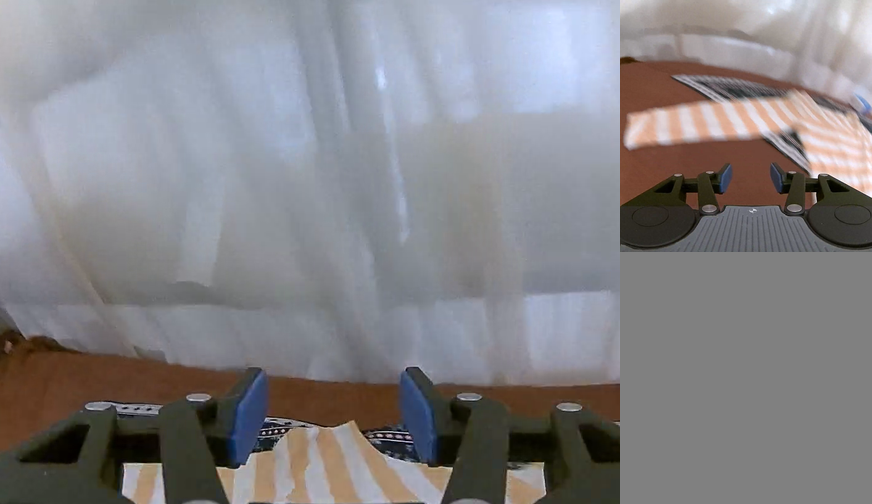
Can you estimate how far the striped shirt at <325, 472> is from pixel <380, 92>?
0.402 m
is pixel <63, 59> more distant from the lens than pixel <380, 92>
yes
Distance of pixel <616, 241> relative to pixel <63, 59>?
0.770 m
Straight-line distance, pixel <392, 158> to pixel <517, 185>?
0.137 m
